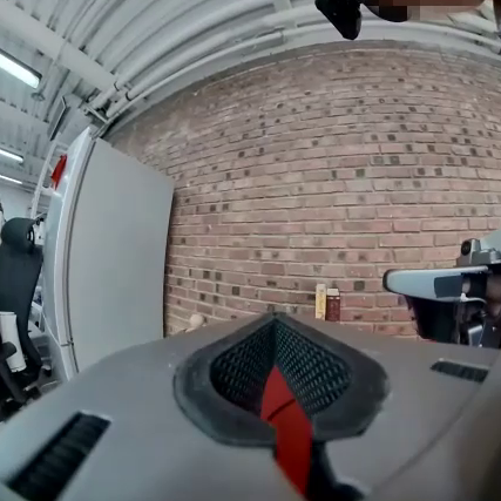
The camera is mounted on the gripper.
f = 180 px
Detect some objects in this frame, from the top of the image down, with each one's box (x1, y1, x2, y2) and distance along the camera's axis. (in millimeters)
1. yellow bottle: [316, 284, 327, 320]; 524 mm
2. dark red bottle: [326, 289, 340, 321]; 523 mm

